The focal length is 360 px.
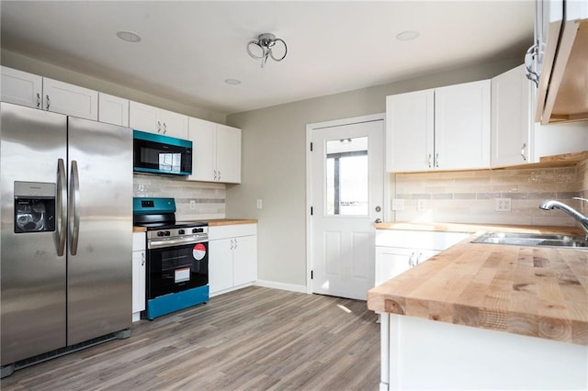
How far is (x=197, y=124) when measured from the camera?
4.25 m

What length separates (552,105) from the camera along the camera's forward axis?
4.12ft

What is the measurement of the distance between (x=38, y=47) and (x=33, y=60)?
31 cm

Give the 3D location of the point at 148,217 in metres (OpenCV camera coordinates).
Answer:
(-1.48, 0.23, 3.63)

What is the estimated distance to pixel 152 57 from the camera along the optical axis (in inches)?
120

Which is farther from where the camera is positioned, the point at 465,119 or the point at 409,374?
the point at 465,119

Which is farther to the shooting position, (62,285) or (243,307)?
(243,307)

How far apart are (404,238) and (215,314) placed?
1.94m

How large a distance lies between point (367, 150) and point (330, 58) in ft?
3.89

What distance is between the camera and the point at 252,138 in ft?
15.8

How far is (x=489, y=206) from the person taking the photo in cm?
323

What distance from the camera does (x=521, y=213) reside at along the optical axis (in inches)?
121

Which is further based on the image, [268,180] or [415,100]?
[268,180]

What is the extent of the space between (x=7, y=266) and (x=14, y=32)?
1.71 m

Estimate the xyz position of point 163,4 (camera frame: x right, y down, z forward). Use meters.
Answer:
(-0.83, -1.21, 2.25)

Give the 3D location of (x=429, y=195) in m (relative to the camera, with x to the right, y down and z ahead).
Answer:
(1.34, 0.00, 3.53)

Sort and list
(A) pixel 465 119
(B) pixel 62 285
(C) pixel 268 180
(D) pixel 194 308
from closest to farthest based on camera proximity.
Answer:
(B) pixel 62 285
(A) pixel 465 119
(D) pixel 194 308
(C) pixel 268 180

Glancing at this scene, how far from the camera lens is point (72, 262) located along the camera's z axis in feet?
8.41

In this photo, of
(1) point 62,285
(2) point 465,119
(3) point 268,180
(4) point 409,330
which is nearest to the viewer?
(4) point 409,330

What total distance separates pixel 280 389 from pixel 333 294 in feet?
6.83

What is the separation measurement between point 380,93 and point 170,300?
9.88 ft

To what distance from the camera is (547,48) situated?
75cm

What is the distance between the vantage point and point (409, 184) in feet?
12.0
